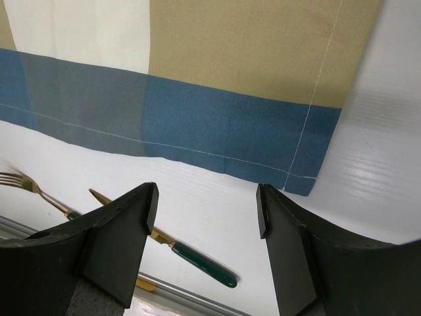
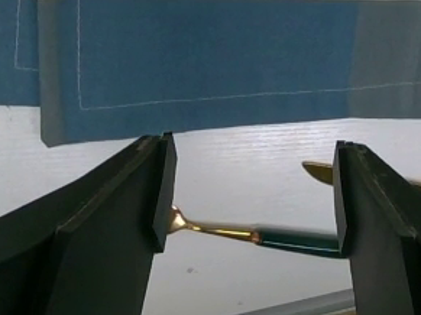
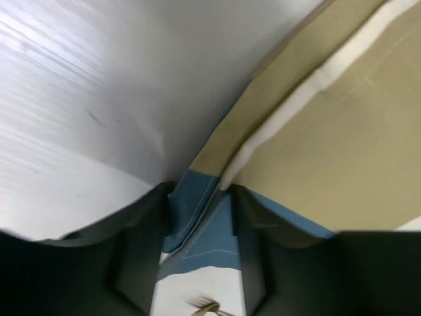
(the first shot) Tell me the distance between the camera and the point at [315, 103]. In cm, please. 17.7 centimetres
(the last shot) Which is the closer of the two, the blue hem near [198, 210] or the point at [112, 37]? the point at [112, 37]
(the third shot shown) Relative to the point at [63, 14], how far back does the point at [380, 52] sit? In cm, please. 2.7 centimetres
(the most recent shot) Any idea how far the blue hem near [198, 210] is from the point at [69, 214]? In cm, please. 7.5 centimetres
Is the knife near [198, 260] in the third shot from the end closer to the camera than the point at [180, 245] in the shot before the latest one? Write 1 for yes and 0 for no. 1
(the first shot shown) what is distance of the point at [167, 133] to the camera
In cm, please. 22.6 centimetres
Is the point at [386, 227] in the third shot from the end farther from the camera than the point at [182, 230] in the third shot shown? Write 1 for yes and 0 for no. 1
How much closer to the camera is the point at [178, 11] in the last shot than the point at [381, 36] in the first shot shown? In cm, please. 6.1 centimetres
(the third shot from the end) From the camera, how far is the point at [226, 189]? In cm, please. 23.5 centimetres
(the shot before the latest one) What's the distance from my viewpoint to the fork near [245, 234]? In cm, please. 38.7 centimetres
